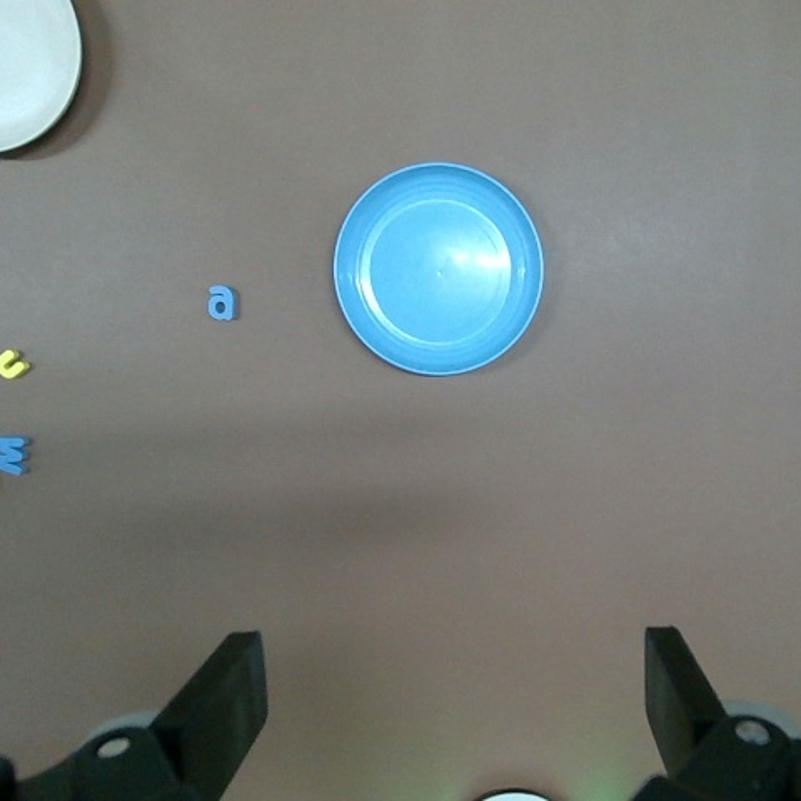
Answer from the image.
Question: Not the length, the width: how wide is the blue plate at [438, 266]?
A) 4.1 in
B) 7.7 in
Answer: B

